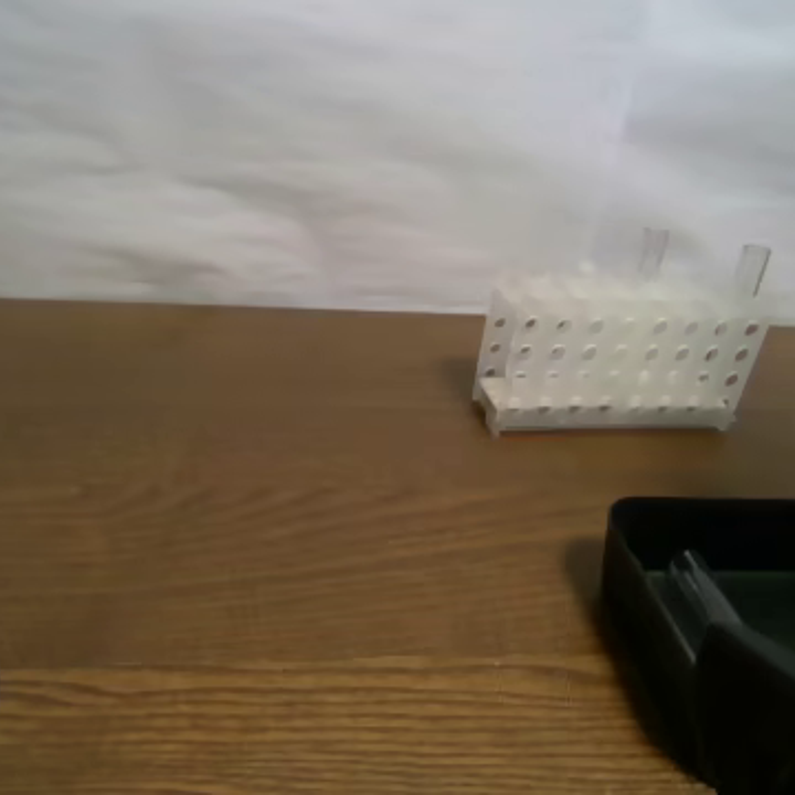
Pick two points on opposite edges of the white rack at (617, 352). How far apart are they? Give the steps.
Physical size: about 18.4 cm
Opposite edges: (480, 345), (763, 337)
Size in pixels = sqrt((763 - 480)^2 + (345 - 337)^2) = 283 px
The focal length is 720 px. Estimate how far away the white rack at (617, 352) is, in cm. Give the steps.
Depth = focal length * physical size / size in pixels = 720 * 18.4 / 283 = 46.8 cm
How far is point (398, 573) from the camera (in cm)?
36.0
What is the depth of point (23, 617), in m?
0.318
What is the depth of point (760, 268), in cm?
65.2
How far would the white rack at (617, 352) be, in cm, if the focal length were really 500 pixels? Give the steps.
Depth = focal length * physical size / size in pixels = 500 * 18.4 / 283 = 32.5 cm
